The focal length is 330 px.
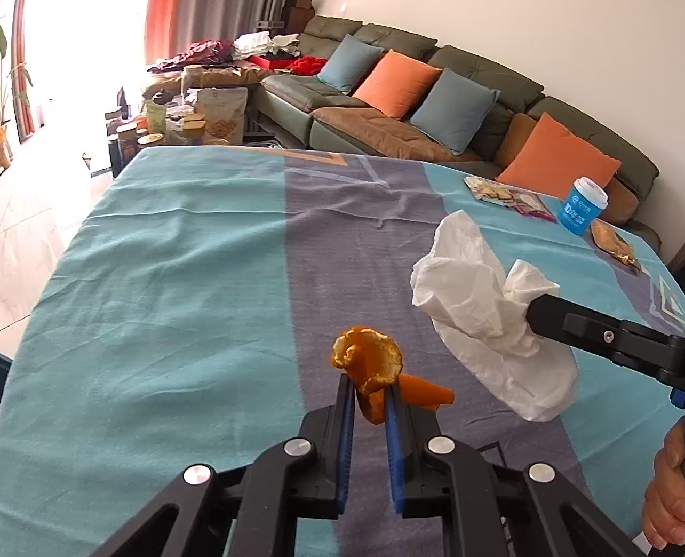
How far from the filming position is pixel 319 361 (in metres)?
0.18

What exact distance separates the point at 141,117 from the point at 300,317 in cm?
119.5

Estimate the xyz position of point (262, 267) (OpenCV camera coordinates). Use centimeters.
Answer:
(-5.6, -0.8, 22.6)

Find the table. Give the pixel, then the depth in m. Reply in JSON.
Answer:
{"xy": [161, 296], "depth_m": 0.191}

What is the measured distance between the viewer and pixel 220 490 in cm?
6.5

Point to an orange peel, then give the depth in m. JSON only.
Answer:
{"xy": [367, 366], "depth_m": 0.111}

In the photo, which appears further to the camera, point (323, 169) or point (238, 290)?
point (323, 169)

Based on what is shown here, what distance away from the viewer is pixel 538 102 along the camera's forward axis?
1.33 metres

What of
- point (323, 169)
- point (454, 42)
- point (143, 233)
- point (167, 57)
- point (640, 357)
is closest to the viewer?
point (640, 357)

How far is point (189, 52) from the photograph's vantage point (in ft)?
6.62

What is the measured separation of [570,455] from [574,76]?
190.7cm

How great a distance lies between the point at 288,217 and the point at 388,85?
70.34 inches

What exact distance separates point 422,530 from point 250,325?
0.15 metres

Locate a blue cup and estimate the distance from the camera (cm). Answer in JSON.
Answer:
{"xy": [583, 211], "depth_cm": 37.7}

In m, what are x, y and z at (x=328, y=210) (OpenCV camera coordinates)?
(-0.012, -0.060, 0.287)

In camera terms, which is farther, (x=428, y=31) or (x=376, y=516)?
(x=428, y=31)

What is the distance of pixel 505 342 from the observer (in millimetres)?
132

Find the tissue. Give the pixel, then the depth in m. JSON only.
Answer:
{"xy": [492, 318], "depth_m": 0.124}

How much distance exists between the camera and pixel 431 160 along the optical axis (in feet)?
4.25

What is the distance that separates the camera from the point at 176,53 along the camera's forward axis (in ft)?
8.16

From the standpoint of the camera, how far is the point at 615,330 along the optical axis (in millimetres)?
104
